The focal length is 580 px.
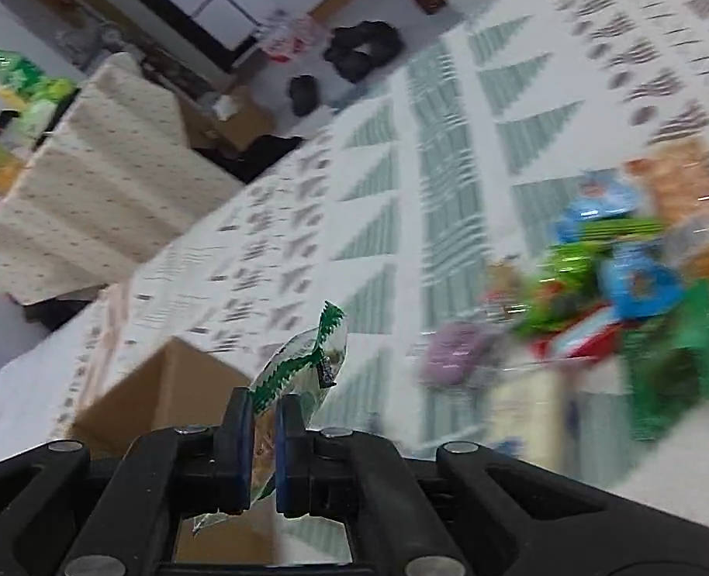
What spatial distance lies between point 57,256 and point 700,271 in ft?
3.43

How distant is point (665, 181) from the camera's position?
27.1 centimetres

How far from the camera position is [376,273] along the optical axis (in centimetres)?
45.4

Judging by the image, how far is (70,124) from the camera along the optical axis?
36.16 inches

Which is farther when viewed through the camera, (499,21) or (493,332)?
(499,21)

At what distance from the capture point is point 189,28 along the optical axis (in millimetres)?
3141

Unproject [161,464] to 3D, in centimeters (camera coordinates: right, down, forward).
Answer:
(-2.9, 2.8, 8.3)

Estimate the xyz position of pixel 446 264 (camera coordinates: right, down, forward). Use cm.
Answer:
(6.4, -1.6, 40.0)

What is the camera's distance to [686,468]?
20.7cm

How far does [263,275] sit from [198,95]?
9.744 ft

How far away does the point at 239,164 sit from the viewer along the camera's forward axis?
1.65 metres

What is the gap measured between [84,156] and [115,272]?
0.22m

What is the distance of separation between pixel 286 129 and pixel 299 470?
2123 mm

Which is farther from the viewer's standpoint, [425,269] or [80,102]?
[80,102]

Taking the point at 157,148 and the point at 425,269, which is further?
the point at 157,148

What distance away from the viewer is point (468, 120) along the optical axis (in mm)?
479

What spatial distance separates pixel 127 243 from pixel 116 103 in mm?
280

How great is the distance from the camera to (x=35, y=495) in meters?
0.07

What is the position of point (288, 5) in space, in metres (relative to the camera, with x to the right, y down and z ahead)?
(-0.287, -1.381, 2.592)

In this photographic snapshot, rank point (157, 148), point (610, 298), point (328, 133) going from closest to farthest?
point (610, 298) → point (328, 133) → point (157, 148)

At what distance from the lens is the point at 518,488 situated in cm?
8.3

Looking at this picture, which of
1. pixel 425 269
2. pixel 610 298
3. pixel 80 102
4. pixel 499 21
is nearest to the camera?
pixel 610 298

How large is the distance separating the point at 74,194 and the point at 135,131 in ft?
0.55
